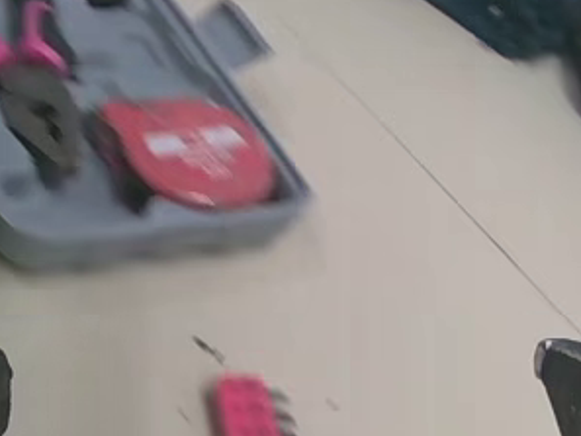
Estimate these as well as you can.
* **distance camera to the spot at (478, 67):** 53.3 cm
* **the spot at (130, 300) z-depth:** 25.1 cm
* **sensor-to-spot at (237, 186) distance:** 28.0 cm
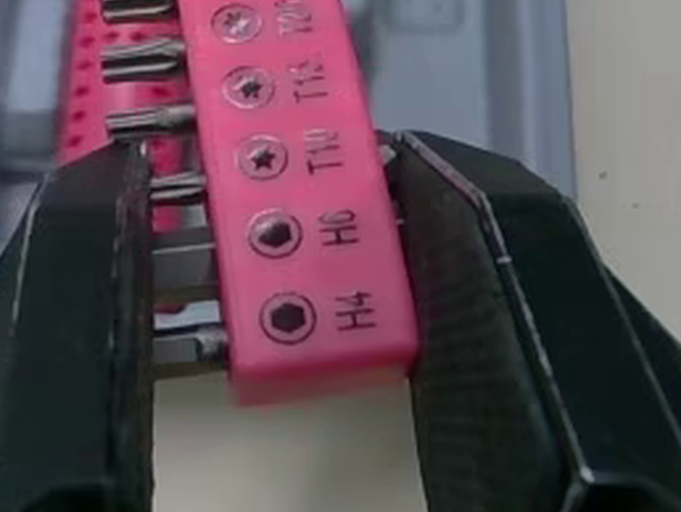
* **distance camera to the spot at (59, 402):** 6.1 cm
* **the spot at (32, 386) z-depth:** 6.2 cm
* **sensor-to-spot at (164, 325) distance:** 9.1 cm
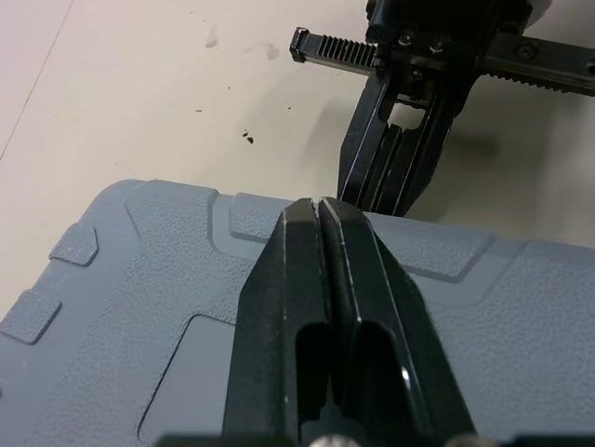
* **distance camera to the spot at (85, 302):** 9.8 cm
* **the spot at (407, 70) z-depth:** 13.3 cm
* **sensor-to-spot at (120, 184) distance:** 13.6 cm
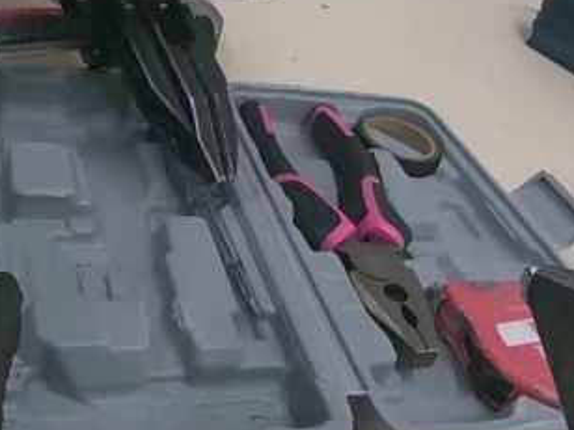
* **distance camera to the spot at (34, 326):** 20.7 cm
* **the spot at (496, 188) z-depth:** 35.1 cm
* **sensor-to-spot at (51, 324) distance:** 20.8 cm
